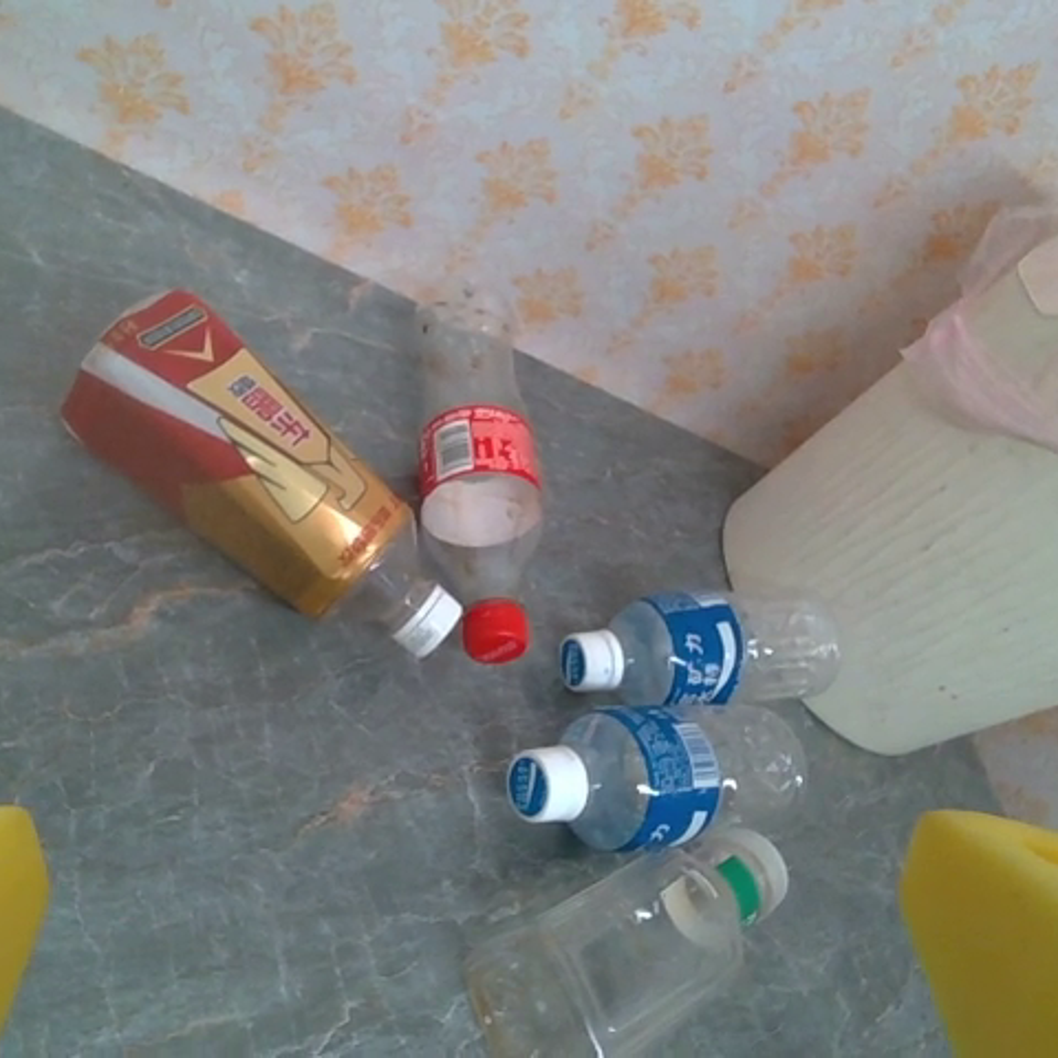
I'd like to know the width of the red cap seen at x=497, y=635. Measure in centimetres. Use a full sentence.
The physical width of the red cap seen at x=497, y=635 comes out to 2.9 centimetres.
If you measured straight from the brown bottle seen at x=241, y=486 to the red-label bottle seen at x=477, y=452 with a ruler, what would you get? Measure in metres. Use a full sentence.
From the brown bottle seen at x=241, y=486 to the red-label bottle seen at x=477, y=452 it is 0.132 metres.
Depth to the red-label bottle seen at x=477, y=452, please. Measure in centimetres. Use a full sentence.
The camera sees the red-label bottle seen at x=477, y=452 at a depth of 42.7 centimetres.
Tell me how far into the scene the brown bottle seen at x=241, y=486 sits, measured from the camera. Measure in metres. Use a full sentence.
The estimated depth of the brown bottle seen at x=241, y=486 from the camera is 0.336 metres.
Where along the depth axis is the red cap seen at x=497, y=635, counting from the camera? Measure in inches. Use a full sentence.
Looking through the camera, the red cap seen at x=497, y=635 is about 15.3 inches away.
